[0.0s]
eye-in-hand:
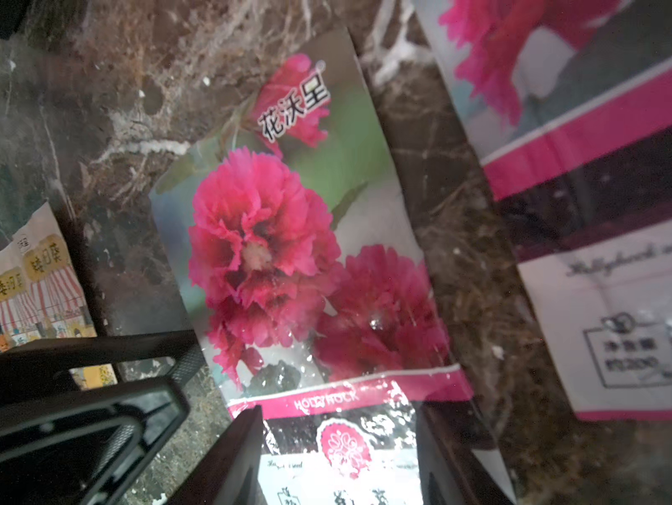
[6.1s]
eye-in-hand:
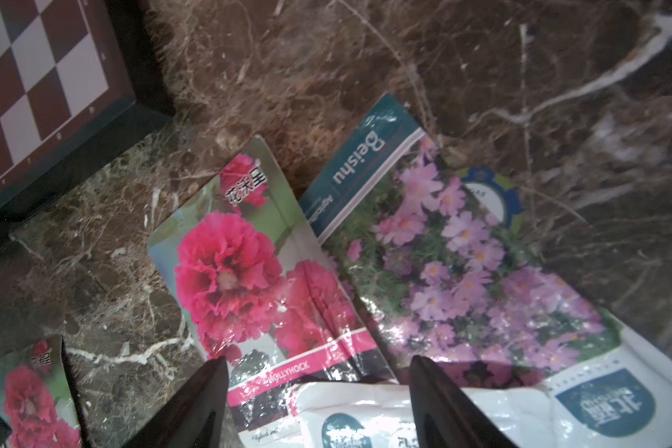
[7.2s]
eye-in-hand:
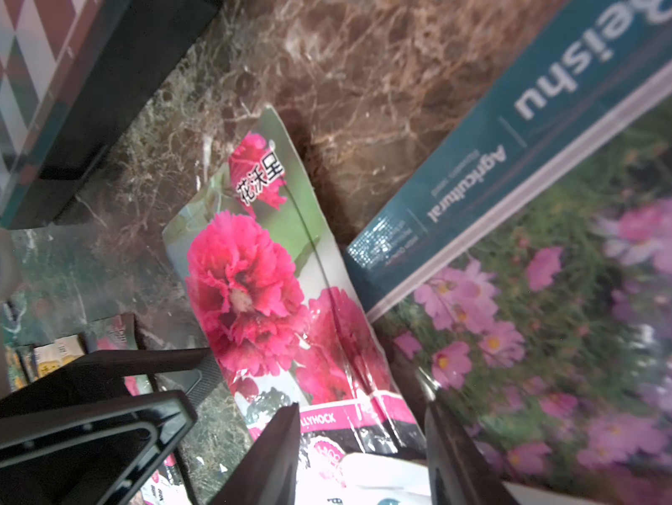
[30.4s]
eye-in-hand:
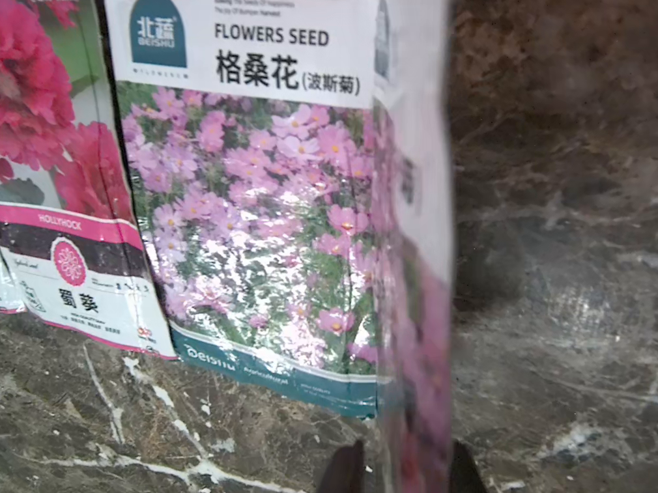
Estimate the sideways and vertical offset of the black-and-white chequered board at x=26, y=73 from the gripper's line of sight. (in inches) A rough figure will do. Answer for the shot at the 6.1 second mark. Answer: 7 left, 4 up
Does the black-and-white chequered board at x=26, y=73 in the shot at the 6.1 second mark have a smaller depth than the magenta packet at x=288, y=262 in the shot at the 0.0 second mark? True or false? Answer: False.
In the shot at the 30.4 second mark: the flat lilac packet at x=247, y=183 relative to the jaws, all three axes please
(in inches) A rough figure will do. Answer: 2 left, 1 up, 4 forward
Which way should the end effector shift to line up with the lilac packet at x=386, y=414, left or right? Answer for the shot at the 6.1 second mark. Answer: right
